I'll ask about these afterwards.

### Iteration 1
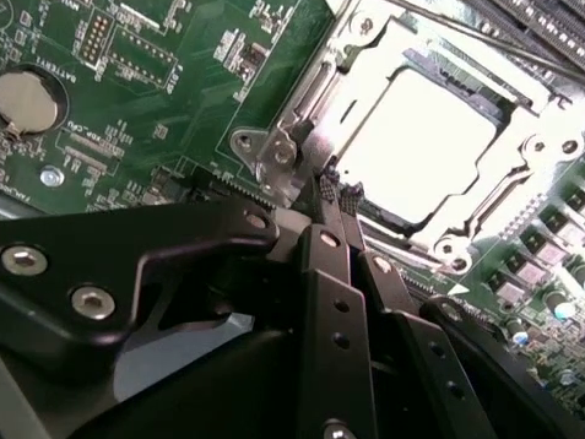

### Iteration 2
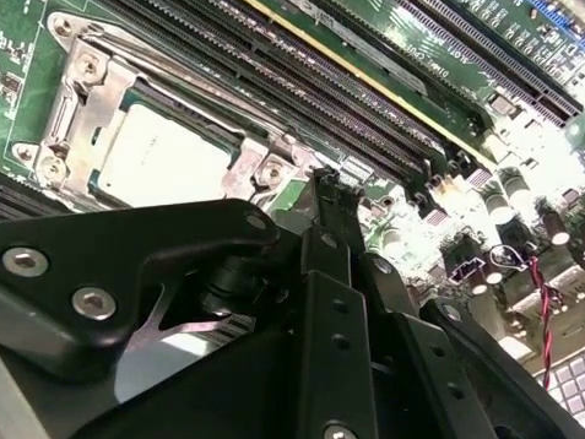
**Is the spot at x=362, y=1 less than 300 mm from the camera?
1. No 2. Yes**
2.

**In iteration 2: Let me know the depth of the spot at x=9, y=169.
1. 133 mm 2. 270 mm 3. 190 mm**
3.

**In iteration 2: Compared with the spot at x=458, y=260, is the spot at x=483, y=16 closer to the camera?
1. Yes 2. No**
1.

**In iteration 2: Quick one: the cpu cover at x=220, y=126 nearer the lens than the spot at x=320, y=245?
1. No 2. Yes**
1.

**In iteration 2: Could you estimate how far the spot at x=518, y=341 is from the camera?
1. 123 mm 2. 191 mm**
2.

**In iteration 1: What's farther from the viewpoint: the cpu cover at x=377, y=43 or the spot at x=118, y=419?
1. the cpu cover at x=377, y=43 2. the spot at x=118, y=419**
1.

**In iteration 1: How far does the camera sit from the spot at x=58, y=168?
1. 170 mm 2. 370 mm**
1.

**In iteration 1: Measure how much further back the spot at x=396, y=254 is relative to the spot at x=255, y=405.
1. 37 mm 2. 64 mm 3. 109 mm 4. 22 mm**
3.

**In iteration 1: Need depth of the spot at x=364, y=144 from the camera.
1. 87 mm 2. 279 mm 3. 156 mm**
3.

